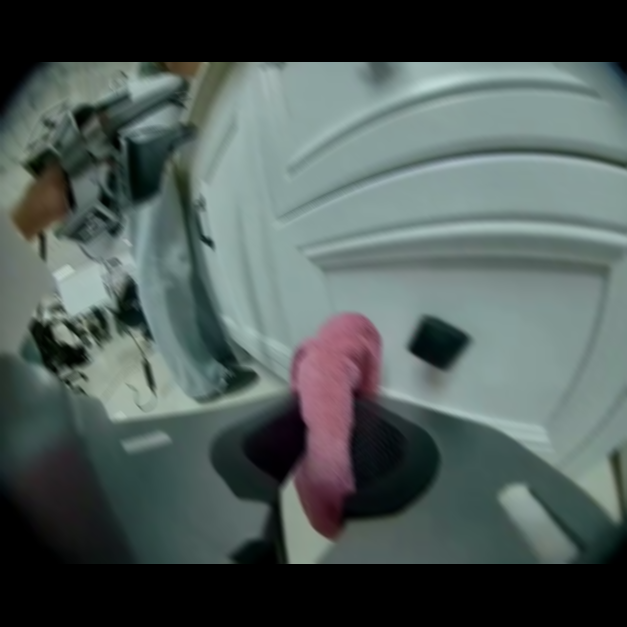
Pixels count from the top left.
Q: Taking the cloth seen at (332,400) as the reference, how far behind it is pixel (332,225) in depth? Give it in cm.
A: 3.0
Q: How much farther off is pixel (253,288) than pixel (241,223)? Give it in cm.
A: 5.5
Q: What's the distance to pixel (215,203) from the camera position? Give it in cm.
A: 26.9
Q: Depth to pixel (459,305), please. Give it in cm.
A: 7.9
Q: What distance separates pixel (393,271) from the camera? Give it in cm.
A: 10.2
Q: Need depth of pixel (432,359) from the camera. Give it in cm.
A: 8.8
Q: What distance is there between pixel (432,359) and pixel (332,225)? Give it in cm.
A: 11.6
